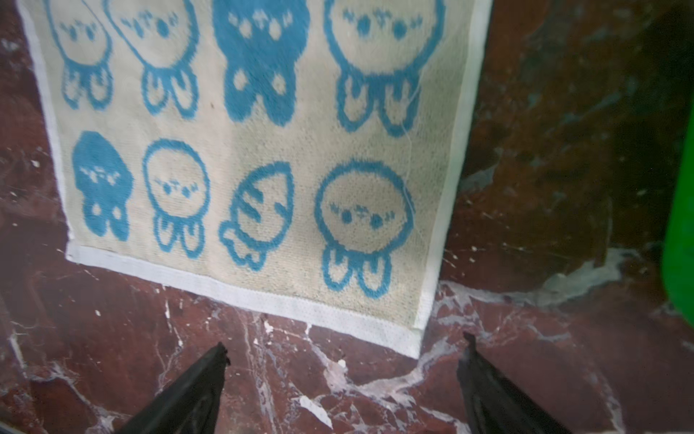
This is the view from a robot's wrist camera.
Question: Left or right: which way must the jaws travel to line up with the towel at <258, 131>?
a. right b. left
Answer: b. left

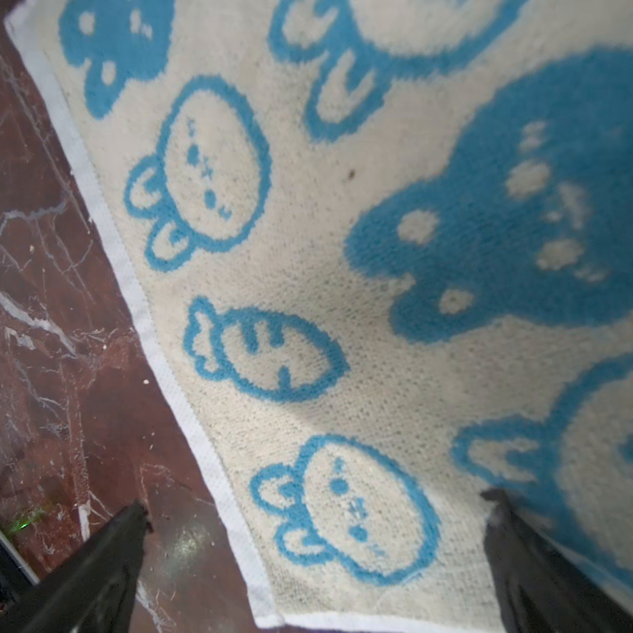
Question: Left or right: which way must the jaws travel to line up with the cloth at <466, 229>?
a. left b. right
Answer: b. right

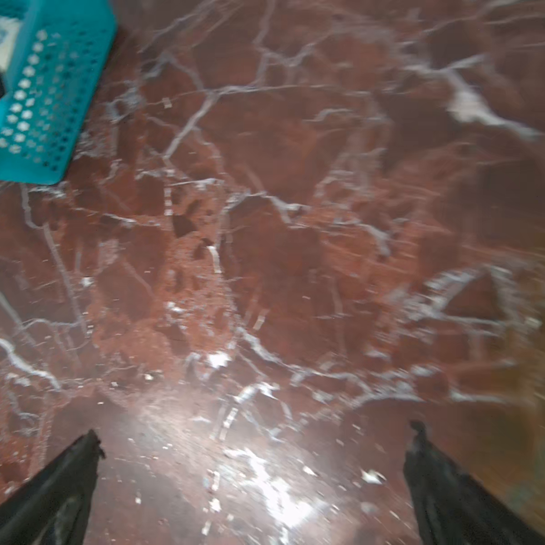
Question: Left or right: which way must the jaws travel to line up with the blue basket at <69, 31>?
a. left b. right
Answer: a. left

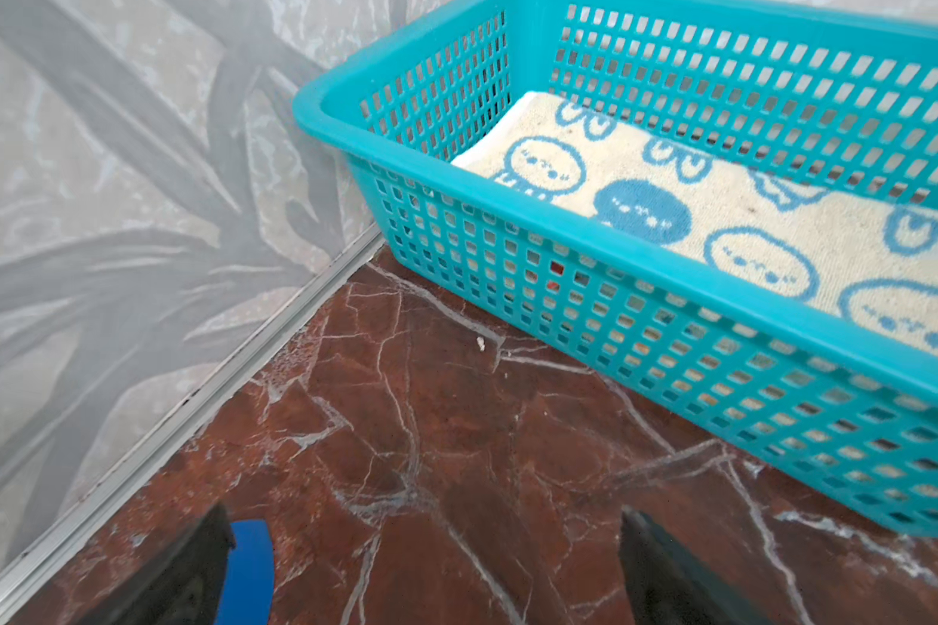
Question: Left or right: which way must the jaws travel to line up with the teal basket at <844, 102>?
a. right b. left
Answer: a. right

